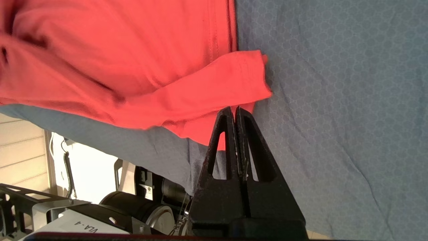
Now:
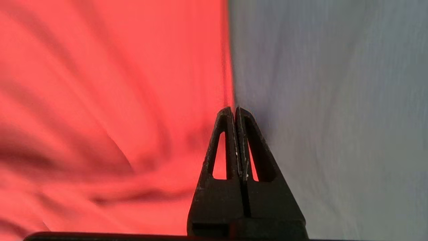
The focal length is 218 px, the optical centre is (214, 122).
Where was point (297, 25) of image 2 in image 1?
out of view
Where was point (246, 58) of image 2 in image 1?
out of view
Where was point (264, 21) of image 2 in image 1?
out of view
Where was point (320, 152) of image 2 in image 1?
[299, 16]
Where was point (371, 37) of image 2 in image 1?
out of view
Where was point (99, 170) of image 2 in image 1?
[142, 41]
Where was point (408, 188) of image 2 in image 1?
[389, 51]
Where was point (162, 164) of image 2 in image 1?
[180, 34]
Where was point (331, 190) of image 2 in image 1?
[311, 54]
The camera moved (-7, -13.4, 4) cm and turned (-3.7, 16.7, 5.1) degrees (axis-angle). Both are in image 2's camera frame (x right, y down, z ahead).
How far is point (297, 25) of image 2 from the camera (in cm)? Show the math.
Match in image 1: out of view, so can't triangulate
Depth ≈ 13.4 cm
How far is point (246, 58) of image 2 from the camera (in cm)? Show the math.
Match in image 1: out of view, so can't triangulate
Depth ≈ 14.5 cm
